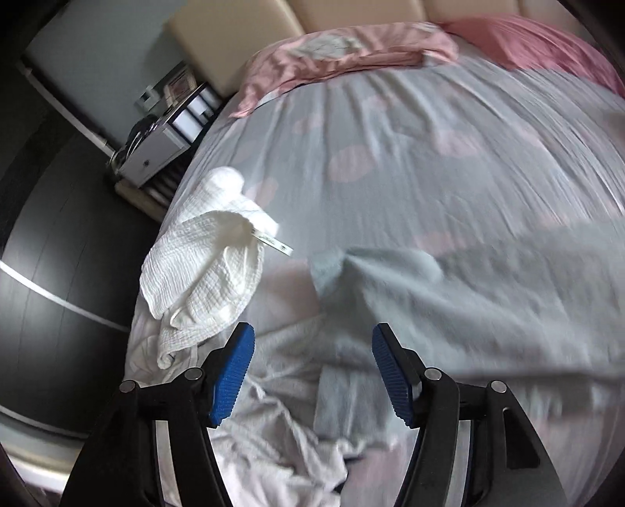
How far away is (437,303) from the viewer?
0.157 metres

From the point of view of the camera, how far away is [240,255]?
243mm

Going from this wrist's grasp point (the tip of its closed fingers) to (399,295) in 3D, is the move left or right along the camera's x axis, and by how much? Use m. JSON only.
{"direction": "right", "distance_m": 0.061}

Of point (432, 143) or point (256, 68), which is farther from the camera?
point (256, 68)

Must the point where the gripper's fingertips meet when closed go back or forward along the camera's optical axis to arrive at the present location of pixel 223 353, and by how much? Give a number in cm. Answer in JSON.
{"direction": "back", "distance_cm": 4.4}

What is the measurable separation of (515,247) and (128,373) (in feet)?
1.837

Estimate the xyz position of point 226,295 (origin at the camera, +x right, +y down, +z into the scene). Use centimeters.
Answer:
(-8.7, 2.8, 23.2)

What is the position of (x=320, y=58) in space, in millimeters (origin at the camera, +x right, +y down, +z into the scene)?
(18, -505, 424)

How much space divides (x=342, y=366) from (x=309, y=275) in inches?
4.06

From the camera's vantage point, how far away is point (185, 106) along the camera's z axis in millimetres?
630

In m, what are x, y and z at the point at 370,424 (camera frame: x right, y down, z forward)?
(0.039, 0.107, 0.137)

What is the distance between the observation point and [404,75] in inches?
13.13

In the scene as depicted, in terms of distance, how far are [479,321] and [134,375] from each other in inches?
18.21

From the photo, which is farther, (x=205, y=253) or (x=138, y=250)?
(x=138, y=250)

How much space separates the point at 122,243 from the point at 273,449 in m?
1.252

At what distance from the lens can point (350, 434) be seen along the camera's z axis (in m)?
0.137

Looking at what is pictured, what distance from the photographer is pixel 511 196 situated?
0.570 ft

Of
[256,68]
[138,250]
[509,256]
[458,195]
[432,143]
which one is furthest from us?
[138,250]

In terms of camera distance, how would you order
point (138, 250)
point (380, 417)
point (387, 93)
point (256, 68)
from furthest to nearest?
point (138, 250) > point (256, 68) > point (387, 93) > point (380, 417)

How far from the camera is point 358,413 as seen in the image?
14.2 cm

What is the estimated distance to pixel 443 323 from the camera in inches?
5.81

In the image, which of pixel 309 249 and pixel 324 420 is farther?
pixel 309 249

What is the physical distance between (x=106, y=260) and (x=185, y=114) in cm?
78.2

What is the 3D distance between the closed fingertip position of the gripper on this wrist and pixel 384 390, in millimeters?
66

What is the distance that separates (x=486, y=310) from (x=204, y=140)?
73.7cm

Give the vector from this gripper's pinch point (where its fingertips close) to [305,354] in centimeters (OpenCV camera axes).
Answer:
(-0.6, 3.4, 5.3)

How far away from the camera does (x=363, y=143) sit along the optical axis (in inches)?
11.27
